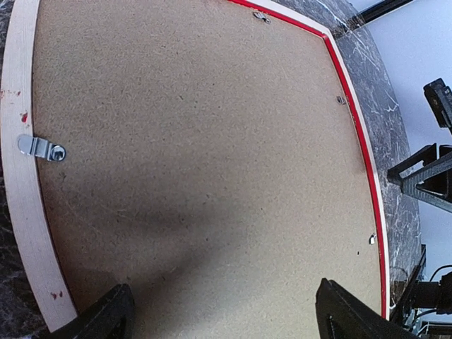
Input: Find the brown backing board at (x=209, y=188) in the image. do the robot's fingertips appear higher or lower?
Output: lower
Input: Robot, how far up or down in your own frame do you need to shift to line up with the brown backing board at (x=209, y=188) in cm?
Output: up by 2.4 cm
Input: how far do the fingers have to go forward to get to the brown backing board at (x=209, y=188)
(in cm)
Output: 5.4 cm
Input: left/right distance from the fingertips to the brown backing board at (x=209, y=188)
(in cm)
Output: left by 0.8 cm
